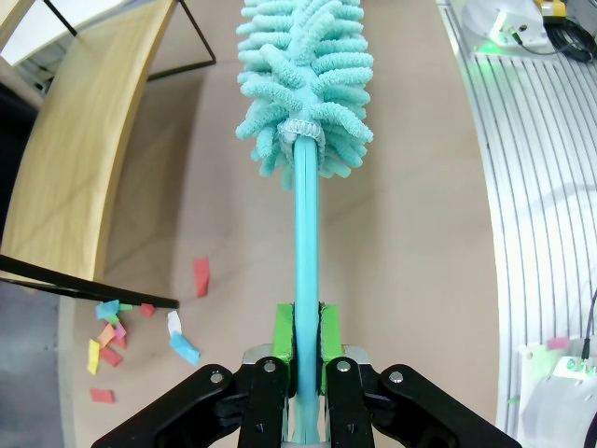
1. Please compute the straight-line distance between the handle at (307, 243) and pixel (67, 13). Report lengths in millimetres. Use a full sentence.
The estimated distance from pixel (67, 13) to the handle at (307, 243) is 1253 millimetres.
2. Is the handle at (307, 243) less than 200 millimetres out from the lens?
Yes
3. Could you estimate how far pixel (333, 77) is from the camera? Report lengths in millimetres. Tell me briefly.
The depth at pixel (333, 77) is 137 millimetres.
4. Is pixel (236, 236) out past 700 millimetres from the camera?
No
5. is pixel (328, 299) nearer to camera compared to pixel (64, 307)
Yes
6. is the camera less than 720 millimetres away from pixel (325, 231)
Yes
